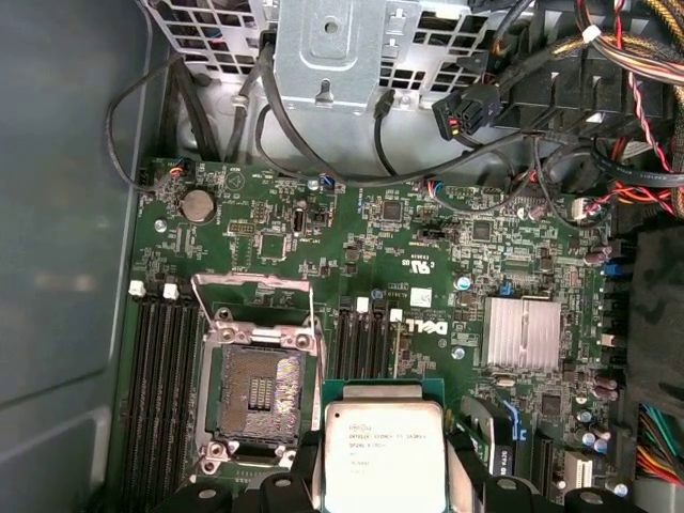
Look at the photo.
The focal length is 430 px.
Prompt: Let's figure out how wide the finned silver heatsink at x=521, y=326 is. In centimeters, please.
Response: 4.5 cm

